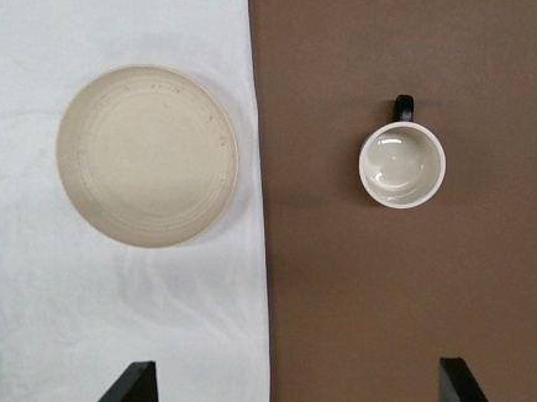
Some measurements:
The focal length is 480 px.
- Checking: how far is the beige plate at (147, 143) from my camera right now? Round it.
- 60 centimetres.
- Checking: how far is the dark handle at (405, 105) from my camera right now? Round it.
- 56 centimetres.
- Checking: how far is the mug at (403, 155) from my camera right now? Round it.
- 60 centimetres.
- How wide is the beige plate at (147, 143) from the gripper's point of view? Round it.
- 23 centimetres.
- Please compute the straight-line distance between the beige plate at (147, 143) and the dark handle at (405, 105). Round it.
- 32 centimetres.
